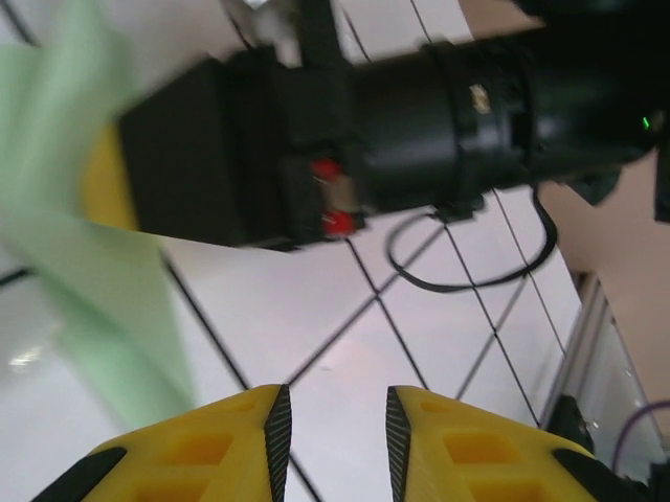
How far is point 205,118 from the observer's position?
12.4 centimetres

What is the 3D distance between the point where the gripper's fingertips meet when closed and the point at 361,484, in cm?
15.3

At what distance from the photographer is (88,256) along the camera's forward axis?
153 mm

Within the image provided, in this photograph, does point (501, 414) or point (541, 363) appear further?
point (541, 363)

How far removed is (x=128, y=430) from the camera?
5.94 inches

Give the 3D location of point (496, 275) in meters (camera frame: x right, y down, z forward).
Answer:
(0.143, 0.019, 0.360)

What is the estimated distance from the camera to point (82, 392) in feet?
0.472

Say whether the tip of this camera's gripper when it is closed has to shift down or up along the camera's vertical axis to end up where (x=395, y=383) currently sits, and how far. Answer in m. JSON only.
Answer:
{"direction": "down", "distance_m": 0.044}

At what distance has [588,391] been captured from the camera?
44.7 cm

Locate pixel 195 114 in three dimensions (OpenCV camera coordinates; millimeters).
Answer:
(-42, -42, 125)

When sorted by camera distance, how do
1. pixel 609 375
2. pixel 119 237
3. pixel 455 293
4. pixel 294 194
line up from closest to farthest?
pixel 294 194 < pixel 119 237 < pixel 455 293 < pixel 609 375

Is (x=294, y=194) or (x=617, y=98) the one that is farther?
(x=617, y=98)

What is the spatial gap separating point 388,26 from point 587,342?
0.406 m

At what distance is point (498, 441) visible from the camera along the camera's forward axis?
2.66 inches

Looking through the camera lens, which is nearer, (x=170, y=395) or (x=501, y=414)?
(x=170, y=395)

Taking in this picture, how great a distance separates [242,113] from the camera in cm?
12.9

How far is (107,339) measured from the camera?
0.152m

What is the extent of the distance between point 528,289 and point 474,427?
1.200 feet

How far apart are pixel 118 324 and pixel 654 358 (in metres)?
0.660

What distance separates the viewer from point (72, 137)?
6.17 inches

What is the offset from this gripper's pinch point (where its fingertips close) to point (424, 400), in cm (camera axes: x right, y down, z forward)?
(1.6, -0.6, -1.3)

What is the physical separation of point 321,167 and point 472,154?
0.053 meters

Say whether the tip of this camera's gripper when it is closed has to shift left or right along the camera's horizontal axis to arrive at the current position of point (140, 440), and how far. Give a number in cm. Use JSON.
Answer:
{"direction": "left", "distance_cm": 3.2}

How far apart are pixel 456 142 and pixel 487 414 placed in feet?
0.276

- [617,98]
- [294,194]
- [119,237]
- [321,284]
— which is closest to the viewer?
[294,194]

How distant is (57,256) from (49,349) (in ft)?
0.106

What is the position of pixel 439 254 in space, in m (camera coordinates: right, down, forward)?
(0.078, 0.001, 0.306)
